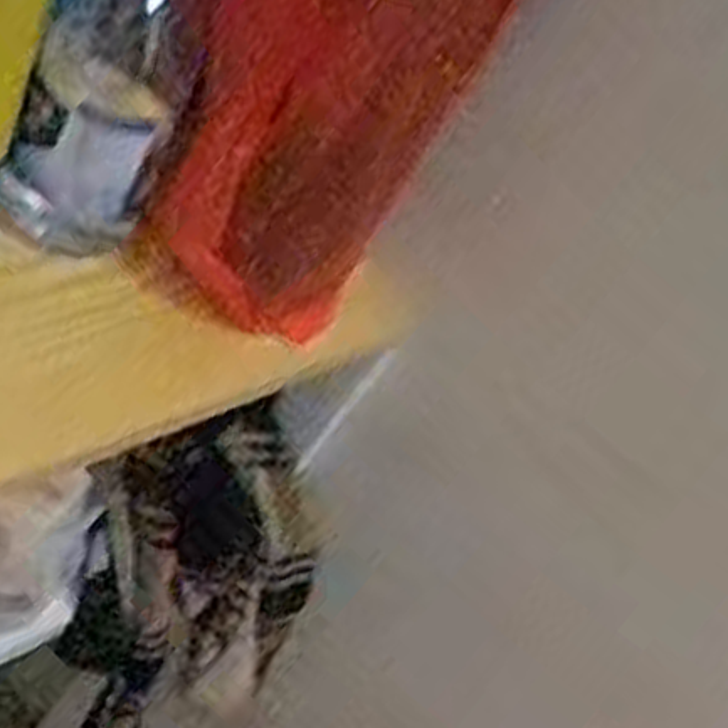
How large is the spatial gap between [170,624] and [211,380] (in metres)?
0.171

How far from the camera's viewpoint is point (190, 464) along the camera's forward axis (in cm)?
75.0

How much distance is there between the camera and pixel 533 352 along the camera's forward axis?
2.252 ft

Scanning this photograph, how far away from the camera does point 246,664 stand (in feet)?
2.613

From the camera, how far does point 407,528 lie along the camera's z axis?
77.9 centimetres

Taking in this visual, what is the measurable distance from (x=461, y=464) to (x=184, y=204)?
0.725 ft

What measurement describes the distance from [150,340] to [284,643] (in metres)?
0.260

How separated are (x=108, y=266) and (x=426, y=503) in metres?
0.233

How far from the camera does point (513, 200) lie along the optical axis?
0.646m

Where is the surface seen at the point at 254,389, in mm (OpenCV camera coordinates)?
(-57, 14, 697)

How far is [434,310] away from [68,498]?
222 millimetres

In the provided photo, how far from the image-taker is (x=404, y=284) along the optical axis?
72.0 cm

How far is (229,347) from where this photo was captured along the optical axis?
0.703m

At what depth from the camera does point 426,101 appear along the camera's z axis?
25.13 inches

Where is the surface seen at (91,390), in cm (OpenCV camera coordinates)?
(-12.8, 1.4, 62.9)

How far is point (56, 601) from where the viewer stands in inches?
28.48

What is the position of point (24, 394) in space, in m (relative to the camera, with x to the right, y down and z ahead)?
(-0.155, 0.015, 0.608)
